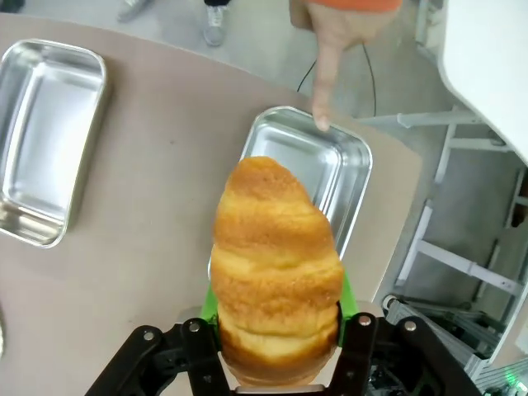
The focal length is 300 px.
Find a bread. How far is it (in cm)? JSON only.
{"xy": [277, 270], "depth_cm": 10.1}
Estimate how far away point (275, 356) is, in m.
0.10
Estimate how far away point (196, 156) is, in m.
0.29
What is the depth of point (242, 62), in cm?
114.0
